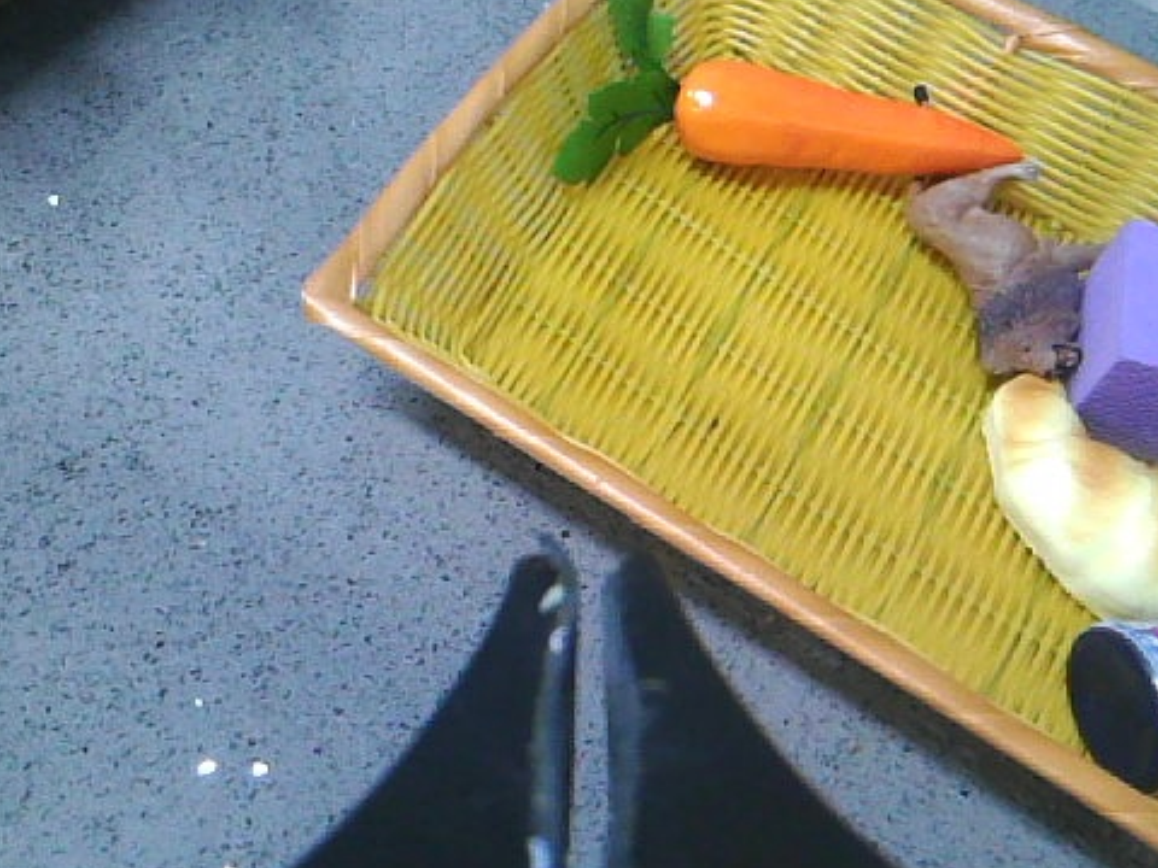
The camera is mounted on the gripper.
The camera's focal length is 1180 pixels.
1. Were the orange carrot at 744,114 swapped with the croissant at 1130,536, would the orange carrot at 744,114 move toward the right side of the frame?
Yes.
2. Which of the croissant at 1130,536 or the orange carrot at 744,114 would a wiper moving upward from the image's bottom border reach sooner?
The croissant.
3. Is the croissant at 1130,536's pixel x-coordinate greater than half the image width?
Yes.
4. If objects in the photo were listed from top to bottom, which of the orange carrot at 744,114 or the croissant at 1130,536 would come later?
The croissant.
